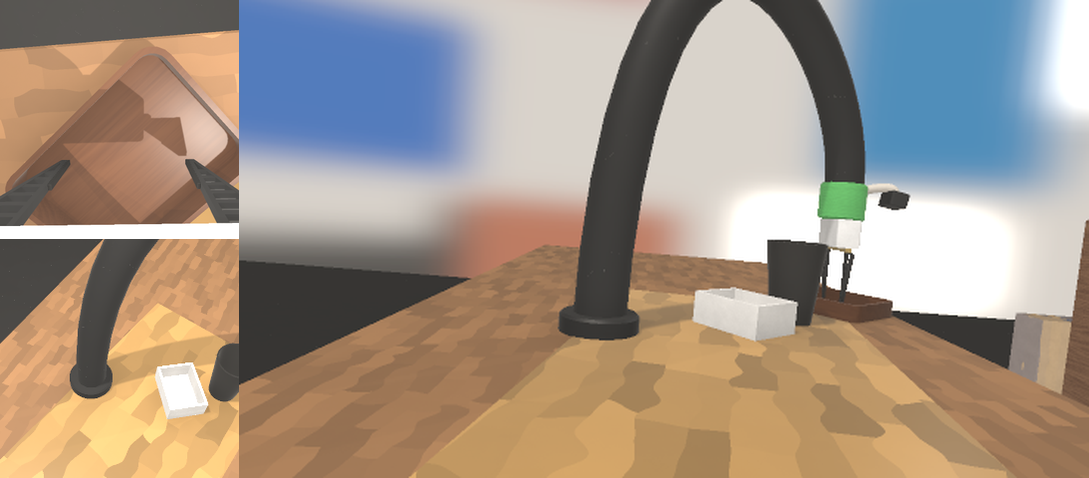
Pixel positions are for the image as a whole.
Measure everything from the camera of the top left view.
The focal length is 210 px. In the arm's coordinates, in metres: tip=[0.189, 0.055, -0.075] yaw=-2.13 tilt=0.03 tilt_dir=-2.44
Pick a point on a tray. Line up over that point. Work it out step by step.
Tray: pixel (138, 149)
Where the gripper would land: (128, 157)
Gap right in the image ≈ 0.008 m
Gap up in the image ≈ 0.008 m
Image right, in the arm's axes = (cos(yaw), sin(yaw)) = (cos(-2.13), sin(-2.13)) = (-0.531, -0.848)
Image up, in the arm's axes = (-sin(yaw), cos(yaw)) = (0.848, -0.531)
Move = gap right × image right + gap up × image up = 0.008 × (-0.531, -0.848) + 0.008 × (0.848, -0.531) = (0.003, -0.011) m
Target = tip + move = (0.189, 0.055) + (0.003, -0.011) = (0.192, 0.044) m
Distance to move = √(0.003² + (-0.011)²) = 0.011 m
Lined up to begin with (within 0.02 m)? 0.011 < 0.02, so yes
